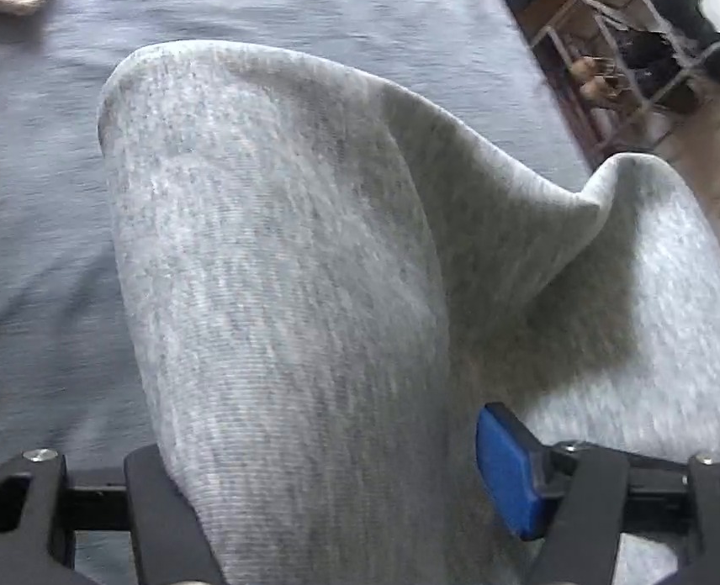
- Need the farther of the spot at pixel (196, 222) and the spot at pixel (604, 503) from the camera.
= spot at pixel (196, 222)
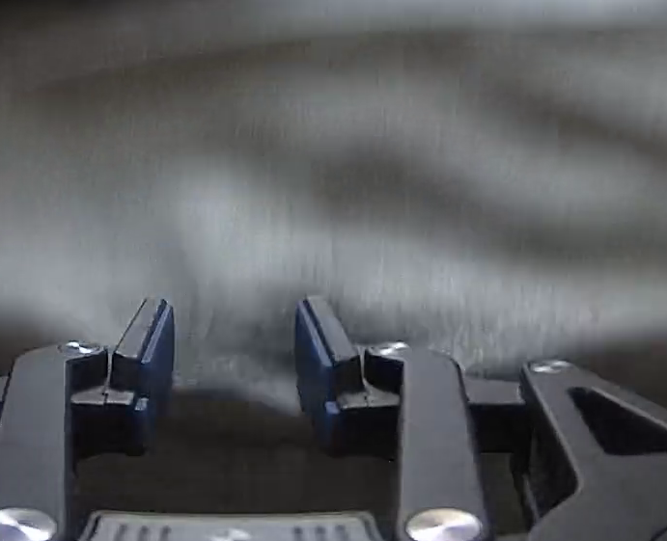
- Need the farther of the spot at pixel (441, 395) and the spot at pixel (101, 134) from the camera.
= spot at pixel (101, 134)
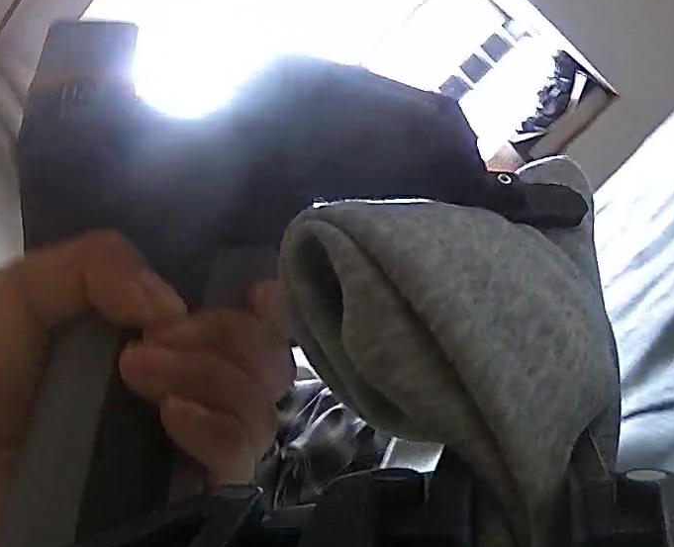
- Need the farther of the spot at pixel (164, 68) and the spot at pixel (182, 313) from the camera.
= spot at pixel (164, 68)
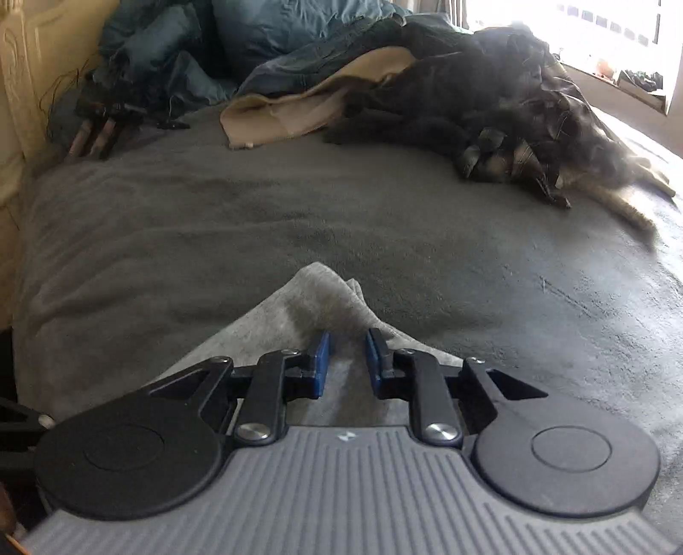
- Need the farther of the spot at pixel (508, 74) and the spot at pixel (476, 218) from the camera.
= spot at pixel (508, 74)
